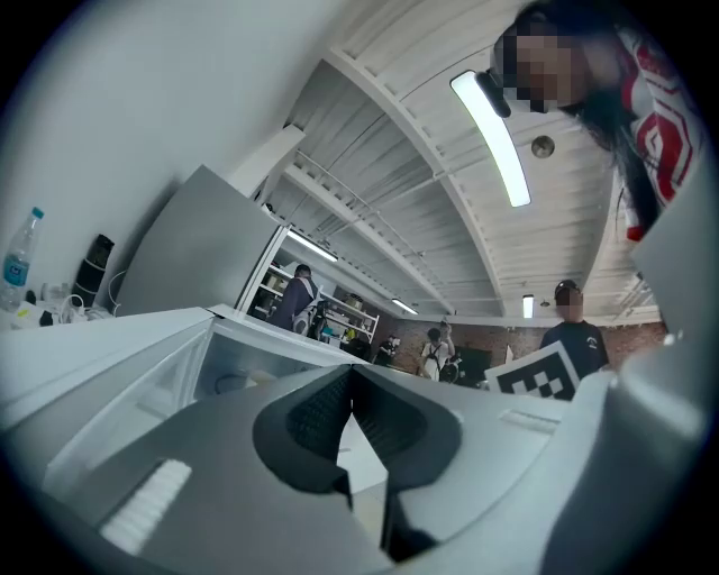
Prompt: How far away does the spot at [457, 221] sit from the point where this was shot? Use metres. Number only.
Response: 1.912

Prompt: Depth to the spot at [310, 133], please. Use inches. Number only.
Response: 55.7

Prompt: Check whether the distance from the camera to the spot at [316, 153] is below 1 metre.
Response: No

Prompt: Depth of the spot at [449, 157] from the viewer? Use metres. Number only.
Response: 1.246

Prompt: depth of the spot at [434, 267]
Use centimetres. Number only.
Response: 305.8

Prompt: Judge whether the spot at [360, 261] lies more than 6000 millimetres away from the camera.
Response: No

